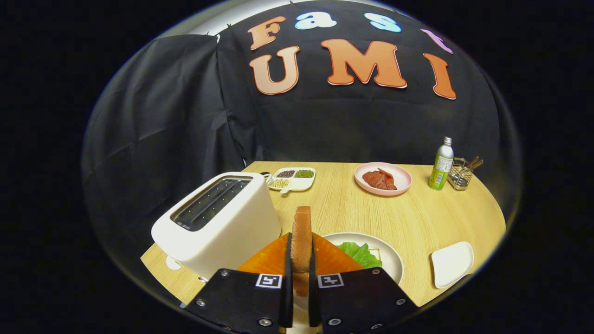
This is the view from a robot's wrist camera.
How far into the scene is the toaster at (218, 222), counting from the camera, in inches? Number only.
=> 5.8
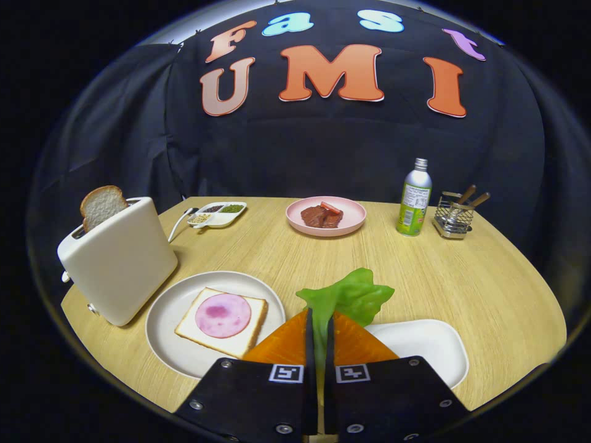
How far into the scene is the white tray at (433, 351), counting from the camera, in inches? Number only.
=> 5.7
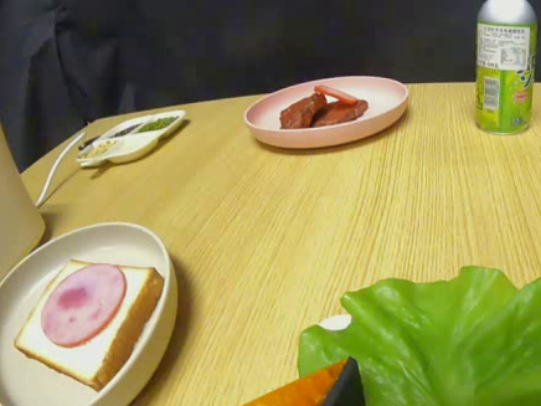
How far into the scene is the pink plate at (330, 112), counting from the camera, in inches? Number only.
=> 19.7
